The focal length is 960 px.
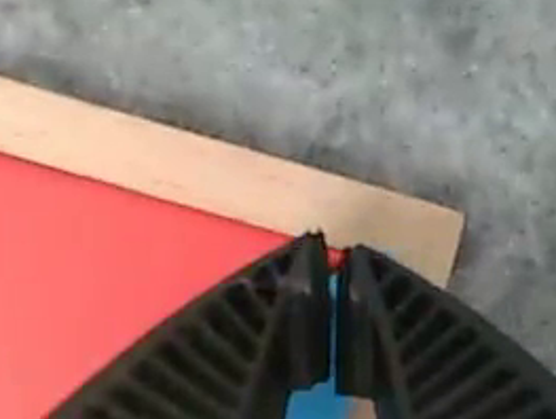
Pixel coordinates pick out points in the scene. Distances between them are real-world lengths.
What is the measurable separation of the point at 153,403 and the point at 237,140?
5.4 cm

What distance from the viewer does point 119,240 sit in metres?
0.14

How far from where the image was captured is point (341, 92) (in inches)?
5.60

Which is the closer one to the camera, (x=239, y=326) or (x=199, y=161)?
(x=239, y=326)

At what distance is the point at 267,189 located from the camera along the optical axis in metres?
0.14

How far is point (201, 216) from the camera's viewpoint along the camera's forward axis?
0.446 feet

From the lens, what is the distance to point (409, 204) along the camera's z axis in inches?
5.32

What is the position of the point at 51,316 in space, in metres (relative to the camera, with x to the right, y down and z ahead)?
(-0.030, 0.014, 0.137)

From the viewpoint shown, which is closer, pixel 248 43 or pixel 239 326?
pixel 239 326

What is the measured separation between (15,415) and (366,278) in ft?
0.18

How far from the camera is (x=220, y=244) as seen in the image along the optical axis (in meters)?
0.14

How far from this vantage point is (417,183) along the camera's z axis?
142 mm

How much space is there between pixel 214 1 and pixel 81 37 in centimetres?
2.0

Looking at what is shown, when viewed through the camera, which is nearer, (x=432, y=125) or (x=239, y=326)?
(x=239, y=326)

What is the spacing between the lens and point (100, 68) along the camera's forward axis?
14.4 centimetres

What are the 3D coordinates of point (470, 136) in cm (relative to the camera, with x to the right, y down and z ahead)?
(2.9, -1.1, 14.2)

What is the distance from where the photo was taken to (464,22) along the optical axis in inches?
5.54

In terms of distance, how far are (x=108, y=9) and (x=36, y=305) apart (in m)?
0.04

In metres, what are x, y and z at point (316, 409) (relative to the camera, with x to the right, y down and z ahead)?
(0.006, 0.028, 0.139)

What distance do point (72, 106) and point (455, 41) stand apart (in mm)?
56

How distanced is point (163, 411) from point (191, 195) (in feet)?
0.14
